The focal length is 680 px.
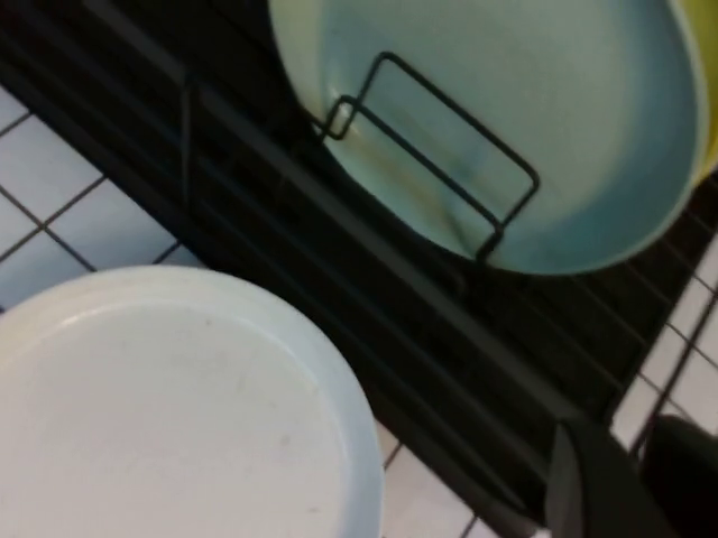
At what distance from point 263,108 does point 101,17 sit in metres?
0.133

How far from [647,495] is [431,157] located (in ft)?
0.931

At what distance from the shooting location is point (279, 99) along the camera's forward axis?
39.9 cm

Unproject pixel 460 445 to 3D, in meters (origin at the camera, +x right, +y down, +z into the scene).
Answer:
(0.057, 0.087, 0.350)

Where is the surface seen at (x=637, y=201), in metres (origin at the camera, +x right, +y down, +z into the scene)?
(0.123, -0.032, 0.292)

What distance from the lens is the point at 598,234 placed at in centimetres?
31.3

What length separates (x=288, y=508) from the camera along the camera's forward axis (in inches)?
13.05

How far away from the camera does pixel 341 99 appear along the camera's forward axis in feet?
1.153

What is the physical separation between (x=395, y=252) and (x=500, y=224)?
0.365 ft

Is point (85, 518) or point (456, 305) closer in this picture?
point (456, 305)

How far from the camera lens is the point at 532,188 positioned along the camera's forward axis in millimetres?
329

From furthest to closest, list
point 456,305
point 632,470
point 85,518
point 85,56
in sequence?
point 85,56 > point 85,518 > point 456,305 > point 632,470

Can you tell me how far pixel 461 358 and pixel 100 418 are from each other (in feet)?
0.621

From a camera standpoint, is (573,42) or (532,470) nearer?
(573,42)

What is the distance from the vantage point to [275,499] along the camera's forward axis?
0.332 metres

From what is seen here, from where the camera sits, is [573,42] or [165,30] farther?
[165,30]

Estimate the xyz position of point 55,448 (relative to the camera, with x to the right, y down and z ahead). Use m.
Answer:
(-0.133, 0.078, 0.309)

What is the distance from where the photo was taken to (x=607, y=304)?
0.423m

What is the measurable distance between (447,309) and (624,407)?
0.224 meters

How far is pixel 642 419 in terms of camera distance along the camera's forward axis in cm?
42.1

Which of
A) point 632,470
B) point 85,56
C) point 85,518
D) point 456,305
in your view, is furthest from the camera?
point 85,56

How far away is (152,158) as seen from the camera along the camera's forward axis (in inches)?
14.29

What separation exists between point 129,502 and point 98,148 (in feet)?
0.603
